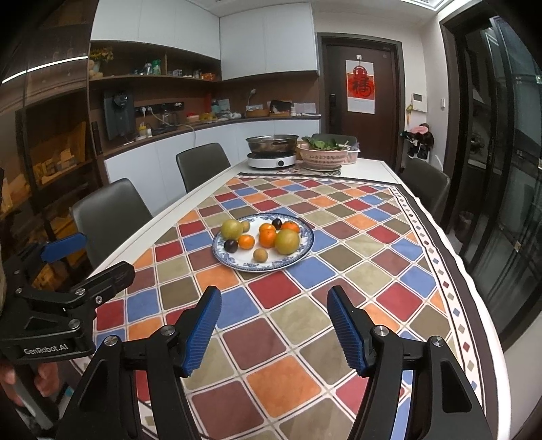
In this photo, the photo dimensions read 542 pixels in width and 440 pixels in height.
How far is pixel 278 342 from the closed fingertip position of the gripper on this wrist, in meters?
0.168

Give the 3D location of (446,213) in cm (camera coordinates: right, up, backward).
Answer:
(171.9, 19.6, -155.2)

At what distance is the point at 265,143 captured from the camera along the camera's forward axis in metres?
0.901

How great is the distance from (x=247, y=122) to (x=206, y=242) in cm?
192.3

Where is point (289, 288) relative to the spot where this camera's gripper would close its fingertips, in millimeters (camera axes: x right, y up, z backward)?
(24, -56, -211)

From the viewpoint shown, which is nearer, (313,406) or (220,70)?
(313,406)

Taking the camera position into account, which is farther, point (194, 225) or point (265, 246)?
point (194, 225)

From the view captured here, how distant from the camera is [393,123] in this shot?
1.920 meters

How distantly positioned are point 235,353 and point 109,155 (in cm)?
110.7

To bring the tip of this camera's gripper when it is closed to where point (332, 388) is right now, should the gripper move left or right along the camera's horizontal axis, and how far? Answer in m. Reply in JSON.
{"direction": "right", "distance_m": 0.067}

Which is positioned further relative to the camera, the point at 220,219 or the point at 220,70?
the point at 220,70

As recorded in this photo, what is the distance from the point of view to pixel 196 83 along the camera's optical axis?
63.66 inches

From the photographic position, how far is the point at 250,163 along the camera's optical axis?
976 mm

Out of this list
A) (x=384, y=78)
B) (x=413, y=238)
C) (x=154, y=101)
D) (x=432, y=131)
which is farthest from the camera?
(x=384, y=78)

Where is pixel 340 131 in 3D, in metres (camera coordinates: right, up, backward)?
(0.793, 1.211, -2.184)

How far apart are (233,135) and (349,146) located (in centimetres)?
140.8

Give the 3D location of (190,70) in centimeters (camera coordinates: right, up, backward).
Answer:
(-87.7, 171.3, -157.3)

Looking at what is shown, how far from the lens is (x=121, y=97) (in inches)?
36.97

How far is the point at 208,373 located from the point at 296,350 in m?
0.120

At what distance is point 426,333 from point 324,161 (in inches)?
30.93

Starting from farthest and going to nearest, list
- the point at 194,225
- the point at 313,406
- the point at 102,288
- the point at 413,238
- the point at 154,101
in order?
the point at 154,101, the point at 194,225, the point at 413,238, the point at 313,406, the point at 102,288

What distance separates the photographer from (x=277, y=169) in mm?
958

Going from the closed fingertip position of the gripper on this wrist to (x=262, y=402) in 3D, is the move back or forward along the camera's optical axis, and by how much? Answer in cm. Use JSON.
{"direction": "forward", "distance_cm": 5.2}

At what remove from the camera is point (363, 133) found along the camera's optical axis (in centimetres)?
211.8

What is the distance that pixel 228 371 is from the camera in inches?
8.57

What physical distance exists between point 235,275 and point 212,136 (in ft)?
5.416

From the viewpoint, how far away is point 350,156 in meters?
1.023
